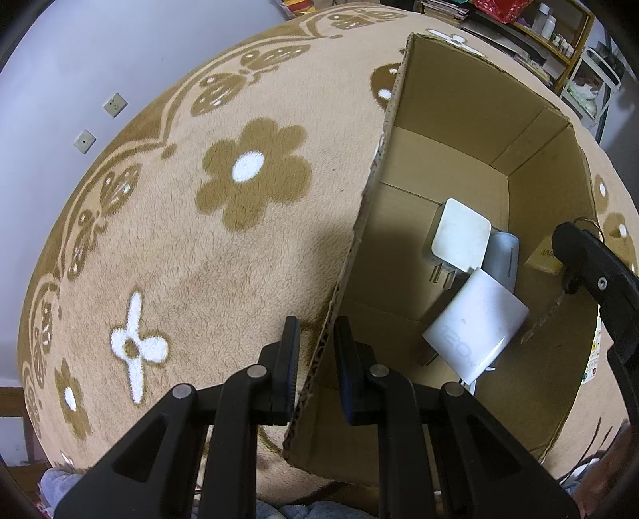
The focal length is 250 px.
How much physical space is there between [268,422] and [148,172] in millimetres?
293

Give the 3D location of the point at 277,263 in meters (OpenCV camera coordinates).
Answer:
(-0.029, 0.002, 0.188)

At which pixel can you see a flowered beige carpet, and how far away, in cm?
(159, 248), 20.2 cm

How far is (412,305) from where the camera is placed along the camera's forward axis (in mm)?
172

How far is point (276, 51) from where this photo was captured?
0.893 feet

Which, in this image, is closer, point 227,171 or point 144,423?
point 144,423

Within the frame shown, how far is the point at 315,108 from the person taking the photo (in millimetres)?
220

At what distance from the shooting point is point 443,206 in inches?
6.56

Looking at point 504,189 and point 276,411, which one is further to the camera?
point 504,189

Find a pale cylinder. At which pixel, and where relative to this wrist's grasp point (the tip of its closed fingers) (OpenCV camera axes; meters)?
(503, 255), offset (0.145, -0.039, 0.020)

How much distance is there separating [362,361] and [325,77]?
292 millimetres

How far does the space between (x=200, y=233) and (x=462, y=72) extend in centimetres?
24.8

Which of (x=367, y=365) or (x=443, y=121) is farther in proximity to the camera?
(x=443, y=121)

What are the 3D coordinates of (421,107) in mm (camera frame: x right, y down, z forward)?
(88, -129, 163)

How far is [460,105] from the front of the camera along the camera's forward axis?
14.2 cm

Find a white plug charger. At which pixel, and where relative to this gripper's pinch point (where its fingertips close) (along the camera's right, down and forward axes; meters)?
(459, 239), offset (0.105, -0.051, 0.028)

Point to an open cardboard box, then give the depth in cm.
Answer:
(451, 100), 14.0 cm

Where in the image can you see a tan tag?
(540, 257)

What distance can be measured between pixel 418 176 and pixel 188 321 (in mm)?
232

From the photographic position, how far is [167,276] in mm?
195

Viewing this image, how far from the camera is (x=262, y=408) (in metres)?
0.065

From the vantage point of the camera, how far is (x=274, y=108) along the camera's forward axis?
227mm
